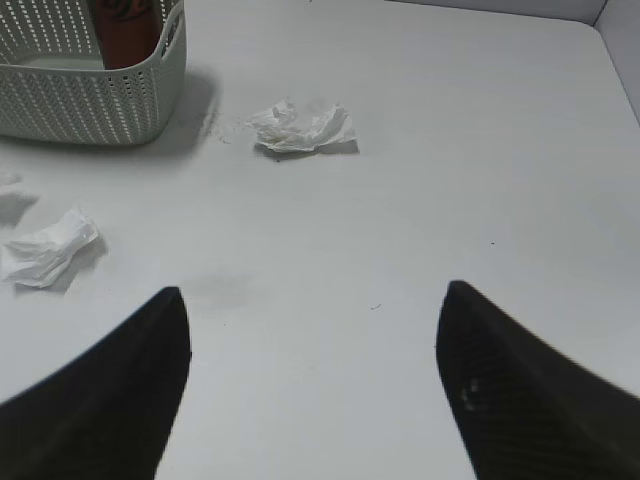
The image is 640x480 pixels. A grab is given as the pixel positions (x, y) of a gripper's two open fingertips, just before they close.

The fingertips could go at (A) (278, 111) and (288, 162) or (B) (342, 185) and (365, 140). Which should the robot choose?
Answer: A

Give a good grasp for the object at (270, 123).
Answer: [[299, 110], [314, 160]]

